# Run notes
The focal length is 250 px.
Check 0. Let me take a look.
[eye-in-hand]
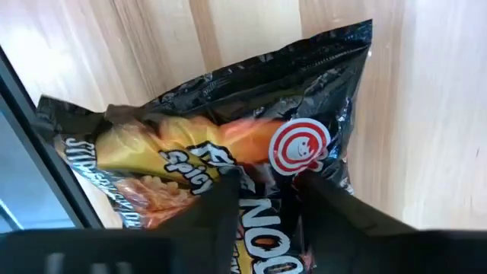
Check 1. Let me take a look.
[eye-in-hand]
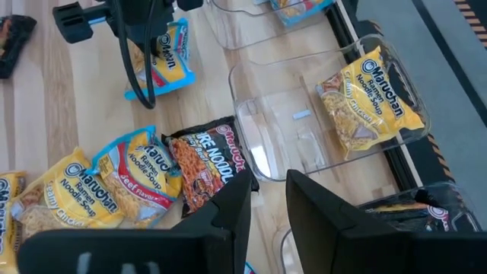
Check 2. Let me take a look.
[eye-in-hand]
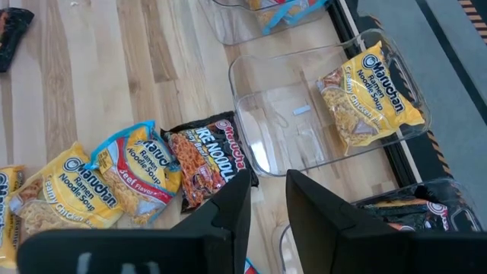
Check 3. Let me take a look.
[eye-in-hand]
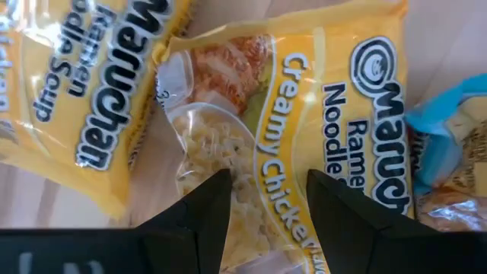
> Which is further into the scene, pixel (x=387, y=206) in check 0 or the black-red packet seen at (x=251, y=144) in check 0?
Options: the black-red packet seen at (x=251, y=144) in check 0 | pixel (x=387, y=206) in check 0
pixel (x=387, y=206) in check 0
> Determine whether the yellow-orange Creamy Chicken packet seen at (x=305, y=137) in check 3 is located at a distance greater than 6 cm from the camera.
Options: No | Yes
Yes
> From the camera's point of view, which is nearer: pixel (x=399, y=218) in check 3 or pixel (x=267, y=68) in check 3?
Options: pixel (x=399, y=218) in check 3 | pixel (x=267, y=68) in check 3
pixel (x=399, y=218) in check 3
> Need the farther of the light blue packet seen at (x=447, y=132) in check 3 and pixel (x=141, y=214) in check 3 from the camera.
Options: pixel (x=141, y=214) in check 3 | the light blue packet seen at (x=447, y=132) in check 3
pixel (x=141, y=214) in check 3
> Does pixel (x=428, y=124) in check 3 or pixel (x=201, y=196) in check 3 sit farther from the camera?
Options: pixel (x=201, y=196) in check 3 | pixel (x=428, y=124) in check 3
pixel (x=428, y=124) in check 3
